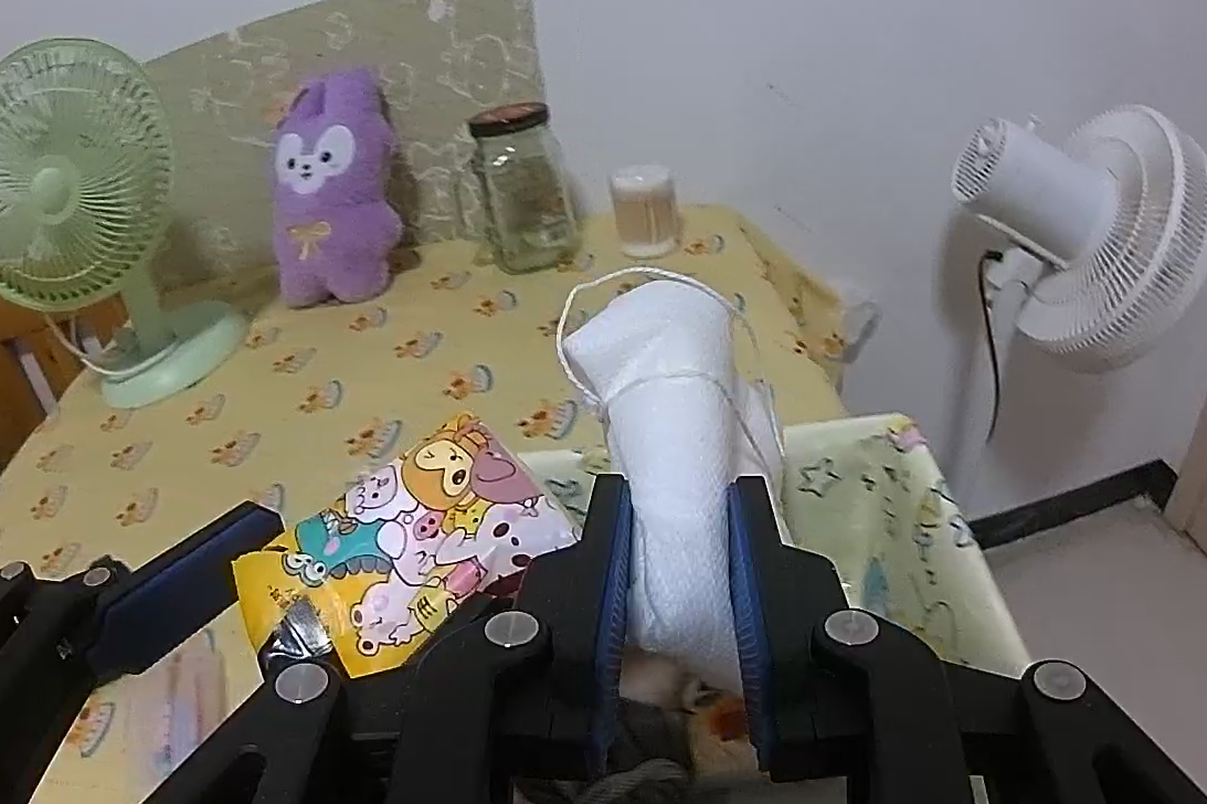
How much jaw opening does the jar at (530, 226) require?
A. 43 millimeters B. 73 millimeters C. 125 millimeters D. 25 millimeters
-> B
How long is the jar at (530, 226), measured along its longest visible side?
A. 250 millimeters B. 146 millimeters C. 85 millimeters D. 430 millimeters
-> B
What's the as-the-crow-flies distance from the white floor fan at (1108, 217) to the jar at (530, 226)?
A. 540 millimeters B. 201 millimeters C. 330 millimeters D. 123 millimeters
-> A
what is distance of the white floor fan at (1108, 217) to the camera
A. 552 millimeters B. 1172 millimeters
-> A
Compute the depth of the jar at (530, 226) in camera coordinates.
A. 374 millimeters B. 1367 millimeters C. 887 millimeters D. 576 millimeters
-> D
